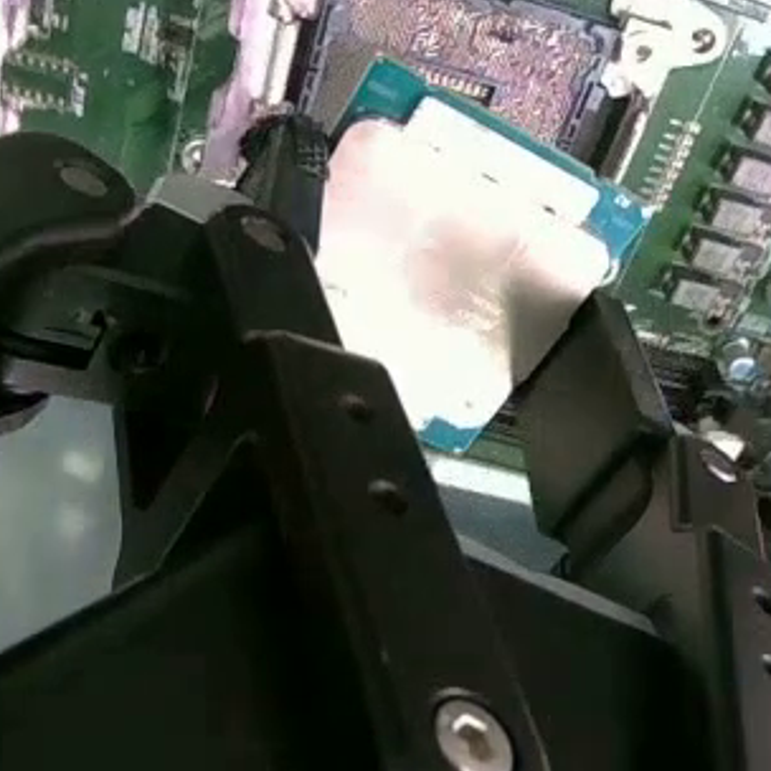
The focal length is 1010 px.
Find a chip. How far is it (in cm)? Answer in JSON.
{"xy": [457, 270], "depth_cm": 15.0}
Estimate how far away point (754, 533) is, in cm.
11.2
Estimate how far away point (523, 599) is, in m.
0.089
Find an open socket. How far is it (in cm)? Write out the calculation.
Position in the image: (472, 36)
Opposite edges: (303, 33), (606, 84)
Size in pixels = sqrt((606 - 303)^2 + (84 - 33)^2) = 307 px
Real size: about 6.4 cm
Distance = focal length * real size / size in pixels = 1010 * 6.4 / 307 = 21.1 cm
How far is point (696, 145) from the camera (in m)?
0.219
